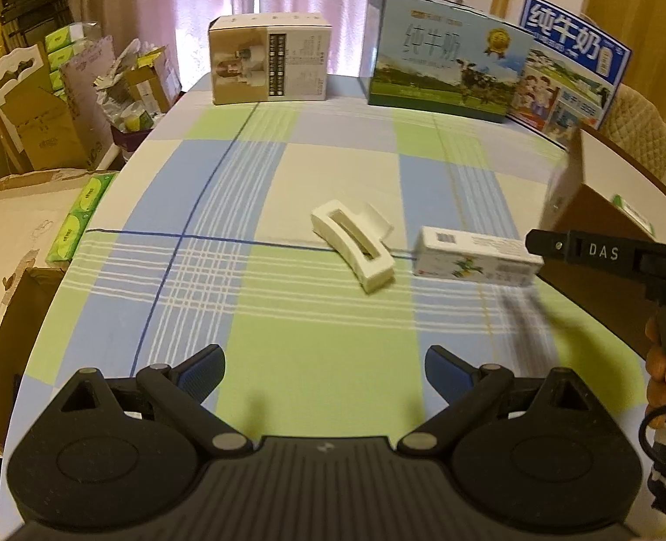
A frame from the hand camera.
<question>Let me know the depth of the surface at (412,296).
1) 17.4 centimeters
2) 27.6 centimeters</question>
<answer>2</answer>
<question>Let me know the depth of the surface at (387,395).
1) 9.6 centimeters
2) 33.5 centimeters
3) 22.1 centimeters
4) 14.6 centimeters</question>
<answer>3</answer>
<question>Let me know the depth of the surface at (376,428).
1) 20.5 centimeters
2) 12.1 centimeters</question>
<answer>1</answer>
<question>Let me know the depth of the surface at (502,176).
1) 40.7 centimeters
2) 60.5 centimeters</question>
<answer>1</answer>
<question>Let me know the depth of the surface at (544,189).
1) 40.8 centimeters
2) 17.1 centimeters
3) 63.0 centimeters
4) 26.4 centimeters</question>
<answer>1</answer>
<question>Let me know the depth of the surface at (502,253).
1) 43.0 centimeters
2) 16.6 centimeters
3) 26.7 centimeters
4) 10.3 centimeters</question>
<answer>3</answer>
